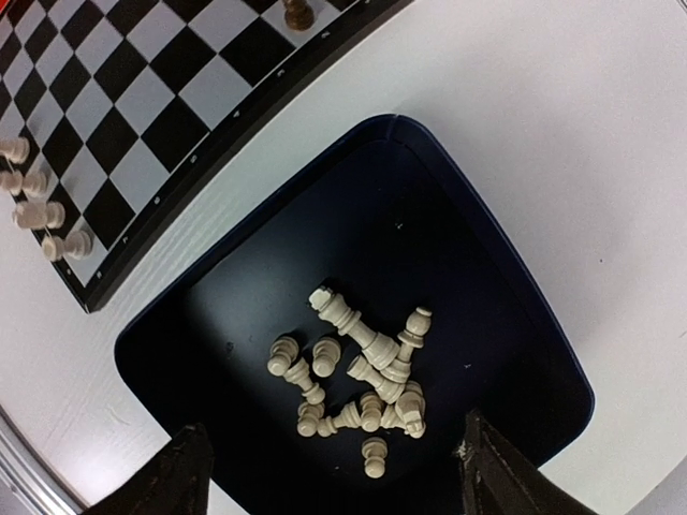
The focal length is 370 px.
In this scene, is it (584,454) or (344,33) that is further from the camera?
(584,454)

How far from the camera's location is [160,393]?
173 millimetres

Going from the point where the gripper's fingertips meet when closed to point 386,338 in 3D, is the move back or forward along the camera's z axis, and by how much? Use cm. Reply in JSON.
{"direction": "forward", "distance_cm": 9.9}

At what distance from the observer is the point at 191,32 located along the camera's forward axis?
0.17 meters

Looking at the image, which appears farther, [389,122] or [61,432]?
[61,432]

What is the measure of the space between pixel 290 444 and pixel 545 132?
9.72 inches

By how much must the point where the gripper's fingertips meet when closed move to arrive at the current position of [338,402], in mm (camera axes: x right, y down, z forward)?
(2, 34, 114)

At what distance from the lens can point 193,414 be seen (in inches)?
7.22

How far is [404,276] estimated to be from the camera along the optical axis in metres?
0.20

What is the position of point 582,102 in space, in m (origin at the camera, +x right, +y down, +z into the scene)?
(0.151, -0.095, 0.178)

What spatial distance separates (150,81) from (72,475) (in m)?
0.34

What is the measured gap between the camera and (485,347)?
19.8cm

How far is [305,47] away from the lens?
0.565ft

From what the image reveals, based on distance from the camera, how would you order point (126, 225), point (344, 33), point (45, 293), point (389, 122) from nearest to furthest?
point (389, 122), point (344, 33), point (126, 225), point (45, 293)

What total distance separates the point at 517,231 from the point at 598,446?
0.18 m

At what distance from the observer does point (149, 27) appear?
17.4 cm

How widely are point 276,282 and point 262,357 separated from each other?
46 millimetres

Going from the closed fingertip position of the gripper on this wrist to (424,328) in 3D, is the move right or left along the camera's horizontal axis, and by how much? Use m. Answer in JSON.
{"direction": "right", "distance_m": 0.047}

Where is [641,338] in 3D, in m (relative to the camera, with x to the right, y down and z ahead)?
(0.213, 0.056, 0.192)

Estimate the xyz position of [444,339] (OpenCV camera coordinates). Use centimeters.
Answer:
(6.2, 4.6, 20.0)

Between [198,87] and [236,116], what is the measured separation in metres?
0.03

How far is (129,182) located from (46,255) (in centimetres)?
6.5

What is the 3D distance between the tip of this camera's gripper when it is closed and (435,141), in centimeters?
11.1

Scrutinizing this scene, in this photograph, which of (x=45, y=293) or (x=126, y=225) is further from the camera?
(x=45, y=293)

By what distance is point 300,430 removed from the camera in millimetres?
187

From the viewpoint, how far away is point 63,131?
186 mm

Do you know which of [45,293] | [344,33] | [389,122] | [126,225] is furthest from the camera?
[45,293]
